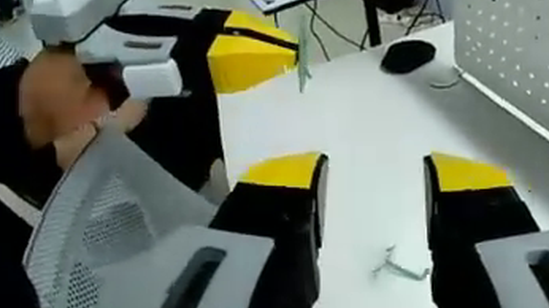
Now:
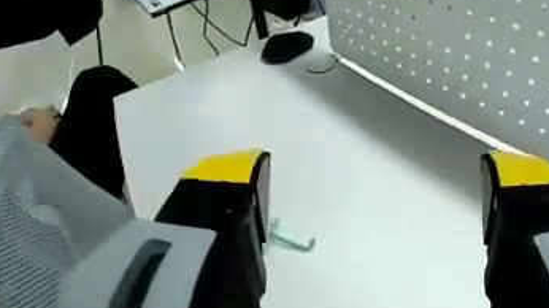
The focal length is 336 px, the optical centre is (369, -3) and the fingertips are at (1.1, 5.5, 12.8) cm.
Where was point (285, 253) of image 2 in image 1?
[398, 281]
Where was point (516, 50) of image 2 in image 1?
out of view
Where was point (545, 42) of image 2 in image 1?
out of view
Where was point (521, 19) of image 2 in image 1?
out of view
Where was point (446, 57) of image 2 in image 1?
out of view
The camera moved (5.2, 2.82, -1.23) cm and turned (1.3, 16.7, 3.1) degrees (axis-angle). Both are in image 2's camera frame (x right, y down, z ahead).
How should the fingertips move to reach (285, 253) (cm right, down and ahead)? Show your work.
In image 1: (398, 281)
Lens distortion: too large to triangulate
Estimated depth ≈ 22.7 cm
Right of the camera ≈ -7.5 cm
Down from the camera ≈ 22.8 cm
Offset = (right, down, depth) - fingertips = (-7.5, 22.8, 22.7) - (1.1, 5.5, 12.8) = (-8.6, 17.3, 9.9) cm
Between the fingers? no
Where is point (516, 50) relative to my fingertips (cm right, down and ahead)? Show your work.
In image 1: out of view, so can't triangulate
Estimated depth ≈ 29.3 cm
Right of the camera ≈ 13.8 cm
Down from the camera ≈ 5.0 cm
Offset = (right, down, depth) - fingertips = (13.8, 5.0, 29.3) - (1.1, 5.5, 12.8) = (12.7, -0.5, 16.5) cm
Between the fingers? no
